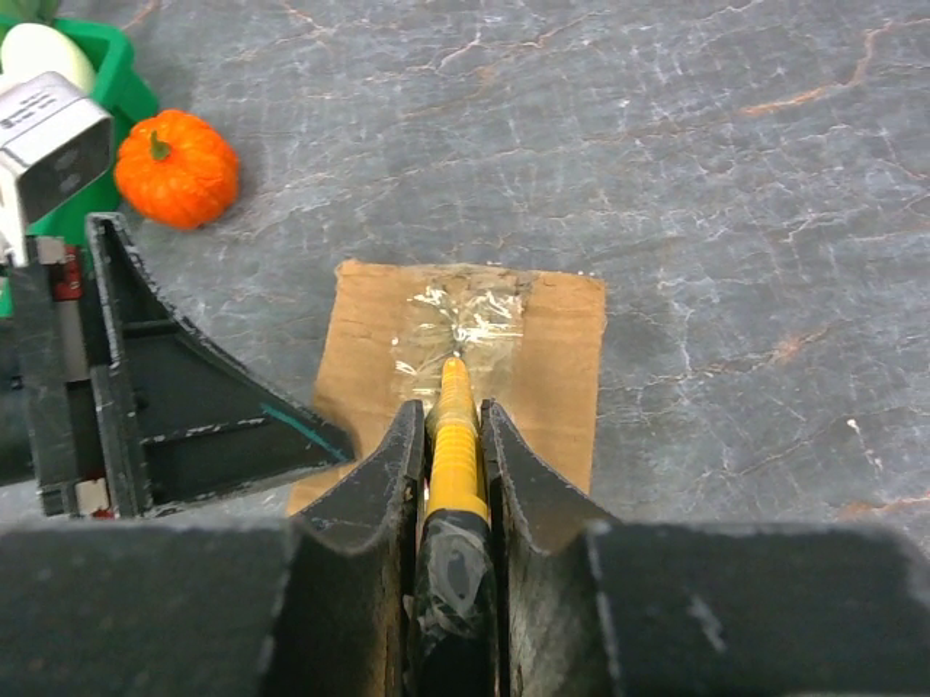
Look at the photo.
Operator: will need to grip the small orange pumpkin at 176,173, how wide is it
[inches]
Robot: Looks like 3.1 in.
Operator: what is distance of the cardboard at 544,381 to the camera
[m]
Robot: It's 0.227 m away.
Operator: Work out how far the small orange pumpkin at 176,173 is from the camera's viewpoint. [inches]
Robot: Somewhere near 14.6 in.
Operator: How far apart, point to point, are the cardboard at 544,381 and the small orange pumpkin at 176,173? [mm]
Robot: Around 293 mm.
